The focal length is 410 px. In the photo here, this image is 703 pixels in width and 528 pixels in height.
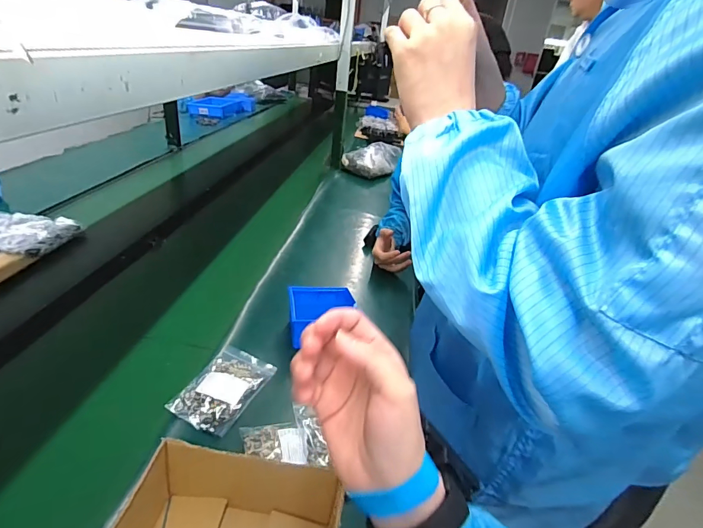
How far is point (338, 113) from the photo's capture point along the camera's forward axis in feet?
5.334

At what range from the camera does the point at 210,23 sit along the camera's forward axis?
1263 millimetres

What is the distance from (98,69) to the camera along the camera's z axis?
33.7cm

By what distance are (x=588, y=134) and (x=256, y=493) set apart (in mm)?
483

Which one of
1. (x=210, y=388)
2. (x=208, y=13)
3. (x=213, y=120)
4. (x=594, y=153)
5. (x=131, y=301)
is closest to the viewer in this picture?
(x=594, y=153)

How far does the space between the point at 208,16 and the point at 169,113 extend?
0.555 meters

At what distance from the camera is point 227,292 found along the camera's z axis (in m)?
0.863

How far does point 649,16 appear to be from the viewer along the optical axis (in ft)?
0.843

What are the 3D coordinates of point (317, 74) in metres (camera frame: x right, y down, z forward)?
(-0.219, -1.218, 2.619)

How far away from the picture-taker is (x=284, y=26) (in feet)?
5.111

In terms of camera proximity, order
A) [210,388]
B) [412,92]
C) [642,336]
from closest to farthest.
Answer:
[642,336]
[412,92]
[210,388]

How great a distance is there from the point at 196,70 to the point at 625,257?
19.48 inches

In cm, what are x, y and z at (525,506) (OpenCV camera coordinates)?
(18.6, 25.9, 43.5)

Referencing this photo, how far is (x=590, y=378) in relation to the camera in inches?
8.99

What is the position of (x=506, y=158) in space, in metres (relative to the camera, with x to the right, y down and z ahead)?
(0.127, -0.086, 0.333)

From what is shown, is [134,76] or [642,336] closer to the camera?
[642,336]

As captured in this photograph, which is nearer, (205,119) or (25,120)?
(25,120)

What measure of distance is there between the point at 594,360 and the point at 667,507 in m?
1.582

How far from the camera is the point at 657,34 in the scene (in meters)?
0.237

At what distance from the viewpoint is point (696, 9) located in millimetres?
219

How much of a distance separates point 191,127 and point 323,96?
34.12 inches

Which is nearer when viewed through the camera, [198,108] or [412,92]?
[412,92]

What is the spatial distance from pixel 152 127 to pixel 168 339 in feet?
6.033
